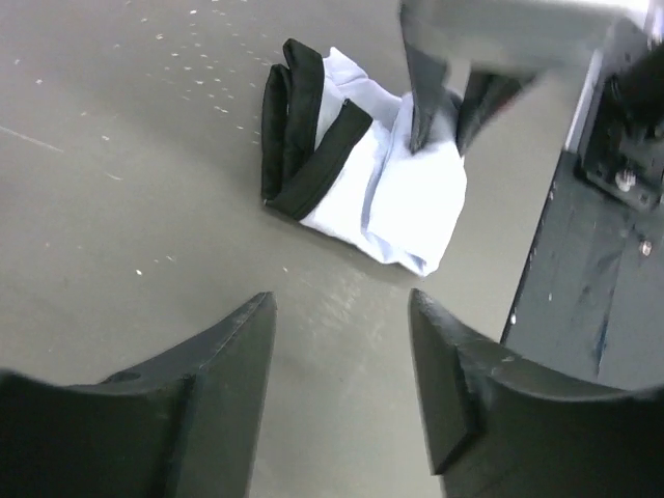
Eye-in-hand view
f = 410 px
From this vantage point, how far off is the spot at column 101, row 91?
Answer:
22.6 cm
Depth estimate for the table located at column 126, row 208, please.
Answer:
20.9 cm
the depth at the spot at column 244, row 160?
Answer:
23.6 cm
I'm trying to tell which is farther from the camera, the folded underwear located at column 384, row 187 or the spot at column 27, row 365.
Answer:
The folded underwear located at column 384, row 187
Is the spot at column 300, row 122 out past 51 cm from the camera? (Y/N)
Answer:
N
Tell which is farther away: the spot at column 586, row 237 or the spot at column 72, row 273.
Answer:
The spot at column 586, row 237
